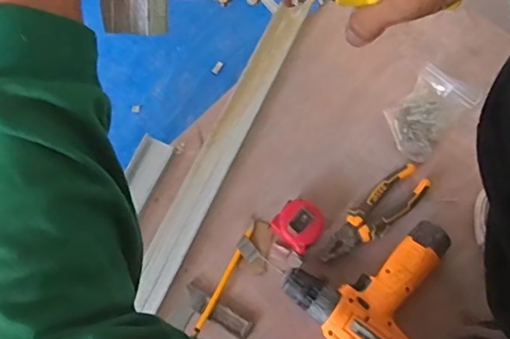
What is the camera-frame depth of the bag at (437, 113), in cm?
77.6
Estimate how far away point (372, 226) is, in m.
0.716
